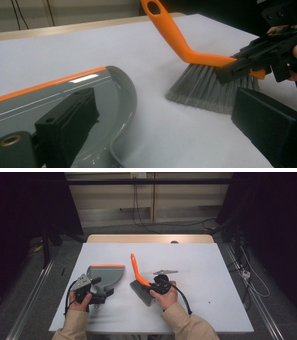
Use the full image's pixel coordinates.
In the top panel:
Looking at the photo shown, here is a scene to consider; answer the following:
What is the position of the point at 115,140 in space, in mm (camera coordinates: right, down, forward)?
(-35, 61, 161)

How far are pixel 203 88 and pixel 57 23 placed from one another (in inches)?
56.38

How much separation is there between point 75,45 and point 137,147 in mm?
250

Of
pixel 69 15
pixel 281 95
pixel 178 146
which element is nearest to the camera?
pixel 178 146

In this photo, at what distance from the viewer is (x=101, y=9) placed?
1413 millimetres

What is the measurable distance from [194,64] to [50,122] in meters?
0.20

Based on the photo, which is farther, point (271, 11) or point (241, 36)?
point (241, 36)

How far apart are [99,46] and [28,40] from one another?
138mm

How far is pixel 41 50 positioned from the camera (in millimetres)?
282

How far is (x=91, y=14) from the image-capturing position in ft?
4.55

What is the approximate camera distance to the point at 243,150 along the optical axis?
0.18 meters

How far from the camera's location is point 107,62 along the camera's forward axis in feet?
0.92

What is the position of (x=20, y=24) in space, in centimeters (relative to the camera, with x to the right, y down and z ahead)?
(-91.0, -42.0, 106.8)

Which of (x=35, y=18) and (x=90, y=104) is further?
(x=35, y=18)

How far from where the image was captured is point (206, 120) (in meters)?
0.20

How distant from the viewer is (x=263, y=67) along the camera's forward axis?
0.624 ft

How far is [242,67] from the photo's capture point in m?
0.20
